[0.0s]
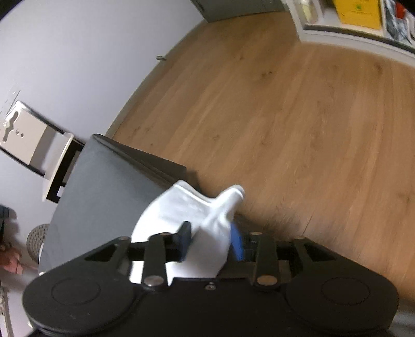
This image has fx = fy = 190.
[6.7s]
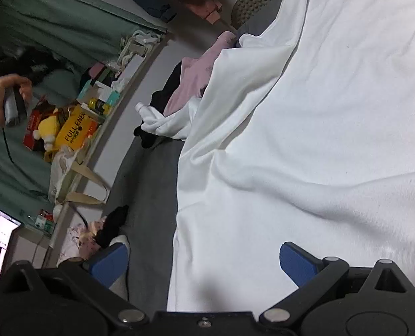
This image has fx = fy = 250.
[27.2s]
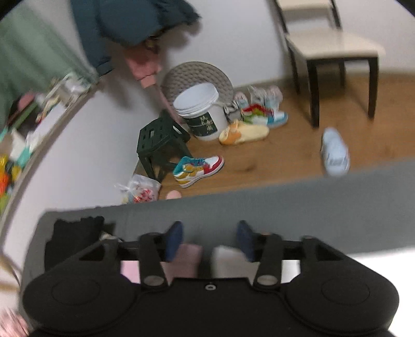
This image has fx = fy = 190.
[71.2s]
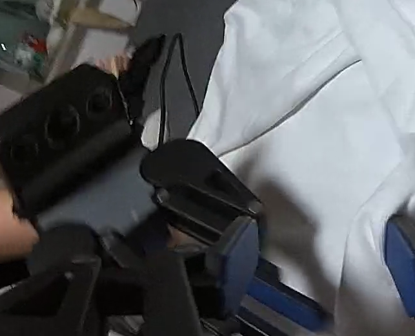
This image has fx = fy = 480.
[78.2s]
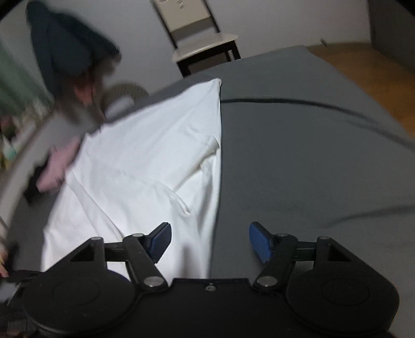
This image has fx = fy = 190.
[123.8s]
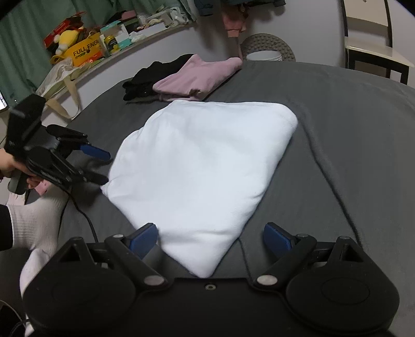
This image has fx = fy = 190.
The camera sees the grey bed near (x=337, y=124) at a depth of 22.1 centimetres.
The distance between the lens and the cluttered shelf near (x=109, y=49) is 71.6 centimetres.
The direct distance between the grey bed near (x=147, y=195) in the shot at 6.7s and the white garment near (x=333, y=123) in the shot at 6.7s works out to 42.0 centimetres.
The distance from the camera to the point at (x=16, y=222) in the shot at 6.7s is 80.4 centimetres.
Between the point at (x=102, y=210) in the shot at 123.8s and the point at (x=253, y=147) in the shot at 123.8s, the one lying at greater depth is the point at (x=102, y=210) in the shot at 123.8s.
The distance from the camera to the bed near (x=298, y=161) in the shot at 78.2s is 21.5 centimetres.
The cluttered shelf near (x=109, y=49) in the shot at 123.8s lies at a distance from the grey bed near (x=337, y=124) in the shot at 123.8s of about 104.8 centimetres.
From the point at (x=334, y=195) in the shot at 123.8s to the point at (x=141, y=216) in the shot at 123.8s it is 20.1 centimetres.
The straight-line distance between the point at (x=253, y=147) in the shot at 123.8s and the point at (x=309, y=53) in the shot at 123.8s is 149.2 centimetres.
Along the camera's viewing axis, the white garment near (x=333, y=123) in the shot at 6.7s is 16.3 centimetres out.
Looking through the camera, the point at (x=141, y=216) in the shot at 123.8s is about 19.1 centimetres away.
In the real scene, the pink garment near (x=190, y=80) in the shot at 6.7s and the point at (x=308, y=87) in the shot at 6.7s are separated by 29.9 centimetres, point to point.
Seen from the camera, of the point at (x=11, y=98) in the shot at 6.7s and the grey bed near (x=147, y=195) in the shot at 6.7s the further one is the grey bed near (x=147, y=195) in the shot at 6.7s.
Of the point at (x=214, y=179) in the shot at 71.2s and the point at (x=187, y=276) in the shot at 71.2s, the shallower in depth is the point at (x=187, y=276) in the shot at 71.2s.
